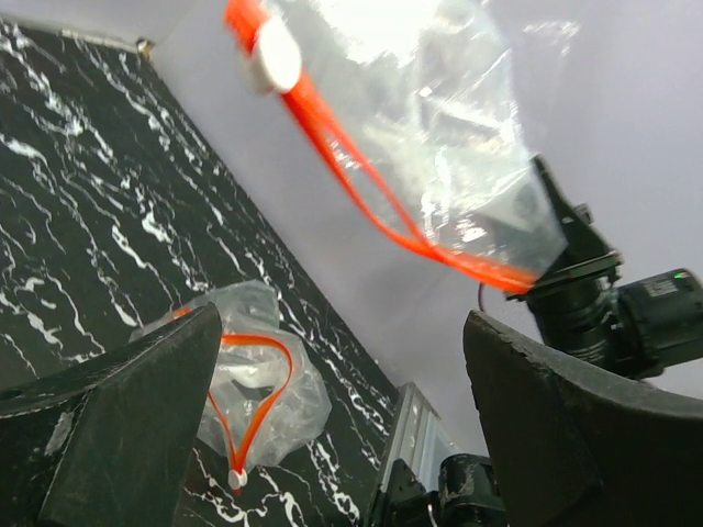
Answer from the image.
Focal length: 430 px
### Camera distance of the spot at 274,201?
I'd estimate 30 inches.

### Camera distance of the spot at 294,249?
I'd estimate 29 inches.

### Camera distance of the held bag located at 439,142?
I'd estimate 8 inches.

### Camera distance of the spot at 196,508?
I'd estimate 14 inches.

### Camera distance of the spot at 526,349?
I'd estimate 4 inches.

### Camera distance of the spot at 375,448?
I'd estimate 23 inches.

